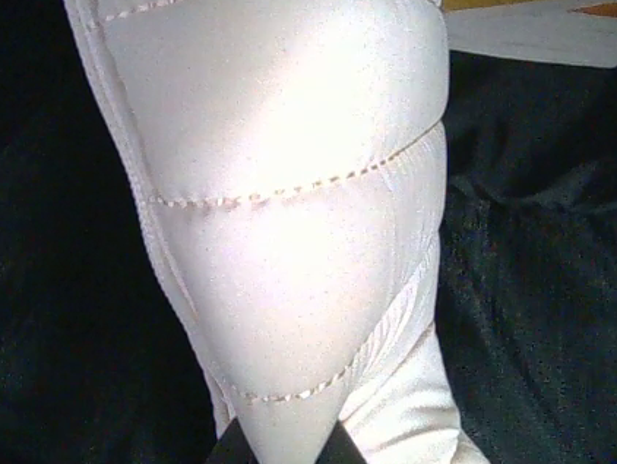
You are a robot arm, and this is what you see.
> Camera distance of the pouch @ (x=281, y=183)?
76 millimetres.
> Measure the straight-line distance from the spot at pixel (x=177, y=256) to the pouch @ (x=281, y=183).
18 millimetres.
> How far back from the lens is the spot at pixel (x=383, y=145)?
87 millimetres.
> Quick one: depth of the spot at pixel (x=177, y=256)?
79 millimetres.
